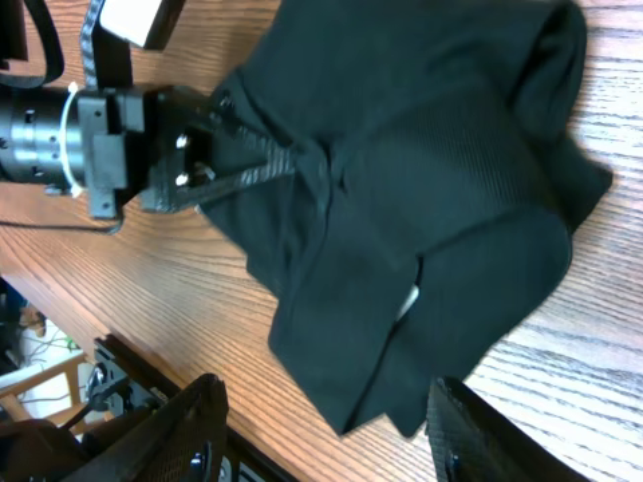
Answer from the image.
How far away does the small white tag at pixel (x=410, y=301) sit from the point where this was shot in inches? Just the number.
9.2
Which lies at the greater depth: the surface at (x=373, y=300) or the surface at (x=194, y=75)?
surface at (x=194, y=75)
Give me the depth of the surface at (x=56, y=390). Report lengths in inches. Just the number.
89.9
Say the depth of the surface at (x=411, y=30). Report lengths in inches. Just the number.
8.3
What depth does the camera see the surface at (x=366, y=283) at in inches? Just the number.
9.5
